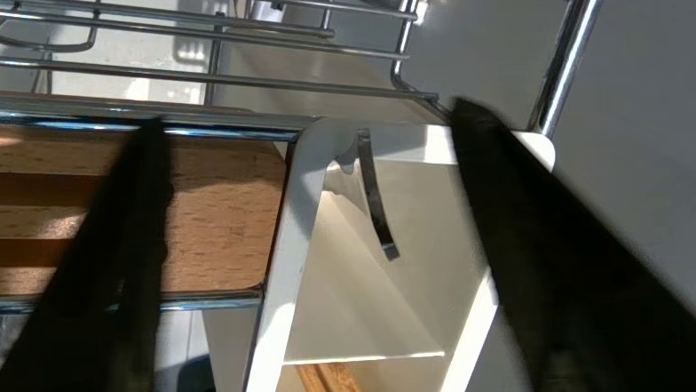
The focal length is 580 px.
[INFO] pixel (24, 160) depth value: 12 cm
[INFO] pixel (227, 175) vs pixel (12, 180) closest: pixel (12, 180)
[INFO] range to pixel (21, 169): 12 cm
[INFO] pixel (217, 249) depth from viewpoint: 16 cm
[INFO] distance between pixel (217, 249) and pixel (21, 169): 5 cm
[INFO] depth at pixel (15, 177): 12 cm
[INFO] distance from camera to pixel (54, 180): 13 cm
